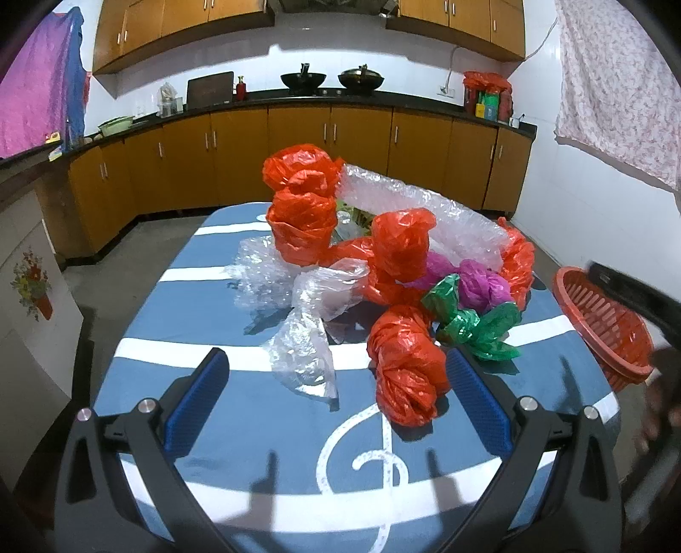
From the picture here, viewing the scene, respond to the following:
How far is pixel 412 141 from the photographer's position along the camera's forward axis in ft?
4.730

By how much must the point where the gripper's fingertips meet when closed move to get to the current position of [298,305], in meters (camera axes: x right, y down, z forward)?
(-0.035, -0.012, 0.088)

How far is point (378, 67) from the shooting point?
1.532 m

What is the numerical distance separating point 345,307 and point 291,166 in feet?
0.452

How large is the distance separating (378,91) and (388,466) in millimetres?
2211

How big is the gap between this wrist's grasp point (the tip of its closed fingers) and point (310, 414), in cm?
7.9

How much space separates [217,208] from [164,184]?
0.453 metres

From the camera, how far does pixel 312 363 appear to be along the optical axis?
0.191 m

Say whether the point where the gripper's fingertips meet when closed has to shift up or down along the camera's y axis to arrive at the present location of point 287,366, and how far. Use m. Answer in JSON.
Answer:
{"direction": "down", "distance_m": 0.033}

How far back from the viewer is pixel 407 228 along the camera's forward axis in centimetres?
17.2

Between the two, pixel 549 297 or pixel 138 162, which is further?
pixel 138 162

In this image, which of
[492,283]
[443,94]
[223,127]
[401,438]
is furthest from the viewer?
[443,94]

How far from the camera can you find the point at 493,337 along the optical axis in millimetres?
191

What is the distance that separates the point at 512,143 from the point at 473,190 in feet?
1.656

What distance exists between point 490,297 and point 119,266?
1.742 metres

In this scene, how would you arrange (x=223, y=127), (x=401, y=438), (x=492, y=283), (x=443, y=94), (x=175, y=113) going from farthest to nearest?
(x=443, y=94), (x=175, y=113), (x=223, y=127), (x=492, y=283), (x=401, y=438)

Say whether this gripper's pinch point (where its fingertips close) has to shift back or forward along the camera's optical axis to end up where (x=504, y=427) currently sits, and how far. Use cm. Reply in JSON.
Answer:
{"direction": "back", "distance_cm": 7.1}

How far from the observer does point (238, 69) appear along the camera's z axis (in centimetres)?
144.7

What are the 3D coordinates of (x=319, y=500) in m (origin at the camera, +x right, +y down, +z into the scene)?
(-0.013, 0.138, 0.119)

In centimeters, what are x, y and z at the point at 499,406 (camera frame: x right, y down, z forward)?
(5.3, 4.2, 6.7)

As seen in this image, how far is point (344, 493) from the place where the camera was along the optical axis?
12.4cm

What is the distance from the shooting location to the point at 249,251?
9.55 inches

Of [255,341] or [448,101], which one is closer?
[255,341]

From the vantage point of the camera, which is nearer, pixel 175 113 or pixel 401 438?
pixel 401 438

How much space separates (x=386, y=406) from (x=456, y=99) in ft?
7.898

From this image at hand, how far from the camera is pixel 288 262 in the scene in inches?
9.58

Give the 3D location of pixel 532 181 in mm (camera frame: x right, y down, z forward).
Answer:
(1462, -746, 1492)
